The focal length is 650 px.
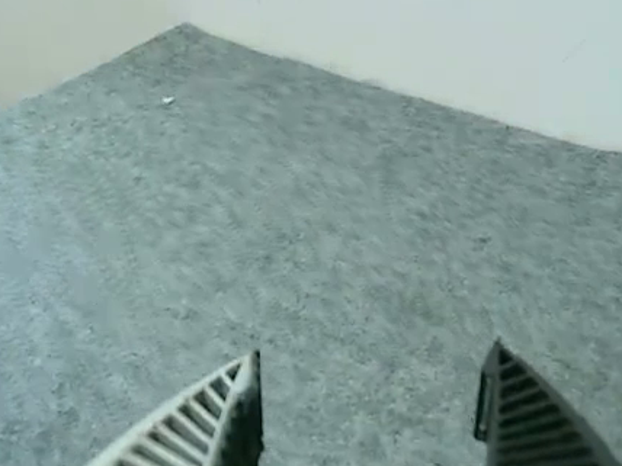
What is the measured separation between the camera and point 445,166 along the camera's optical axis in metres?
0.401

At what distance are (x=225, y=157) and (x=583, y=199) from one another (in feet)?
0.698

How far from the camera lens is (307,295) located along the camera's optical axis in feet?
1.023

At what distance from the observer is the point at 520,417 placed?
10.2 centimetres

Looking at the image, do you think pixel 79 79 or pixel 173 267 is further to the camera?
pixel 79 79

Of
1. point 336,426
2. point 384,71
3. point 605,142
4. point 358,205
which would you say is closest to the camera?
point 336,426

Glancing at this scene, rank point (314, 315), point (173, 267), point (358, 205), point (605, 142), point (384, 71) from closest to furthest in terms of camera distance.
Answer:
point (314, 315) < point (173, 267) < point (358, 205) < point (605, 142) < point (384, 71)

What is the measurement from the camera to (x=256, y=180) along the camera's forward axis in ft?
1.270

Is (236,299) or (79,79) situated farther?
(79,79)

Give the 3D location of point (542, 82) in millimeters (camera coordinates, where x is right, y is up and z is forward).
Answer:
(147, 96, 418)

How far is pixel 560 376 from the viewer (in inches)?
10.79

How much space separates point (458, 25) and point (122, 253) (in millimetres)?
259

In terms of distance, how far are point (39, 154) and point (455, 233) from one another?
0.253 metres

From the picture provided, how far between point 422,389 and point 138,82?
0.323 meters

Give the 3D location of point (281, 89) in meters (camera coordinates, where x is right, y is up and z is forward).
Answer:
(-0.021, 0.103, 0.475)

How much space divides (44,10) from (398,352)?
53.8 centimetres

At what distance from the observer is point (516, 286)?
0.318m

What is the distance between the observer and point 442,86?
45.6 cm

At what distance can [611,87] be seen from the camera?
15.63 inches

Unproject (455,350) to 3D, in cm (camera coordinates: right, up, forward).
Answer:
(6.4, -5.2, 28.5)

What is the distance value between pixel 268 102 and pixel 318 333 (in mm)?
218

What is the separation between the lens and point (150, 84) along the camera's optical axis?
0.479 meters

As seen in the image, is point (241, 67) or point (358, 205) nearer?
point (358, 205)
